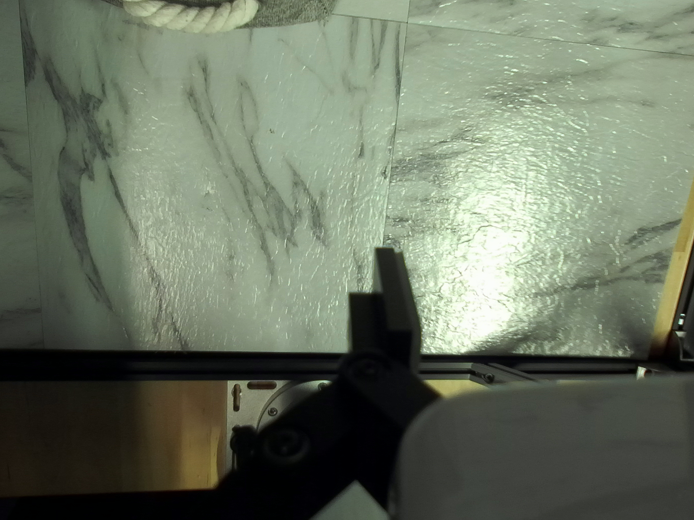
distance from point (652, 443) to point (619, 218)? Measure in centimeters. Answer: 53 centimeters.
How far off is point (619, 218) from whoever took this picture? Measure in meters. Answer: 0.53 meters.
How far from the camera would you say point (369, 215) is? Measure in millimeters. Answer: 491 millimeters.
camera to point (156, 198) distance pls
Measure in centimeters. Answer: 45 centimeters.
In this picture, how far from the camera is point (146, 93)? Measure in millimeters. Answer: 429 millimeters.
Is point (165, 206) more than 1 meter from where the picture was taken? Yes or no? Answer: No.
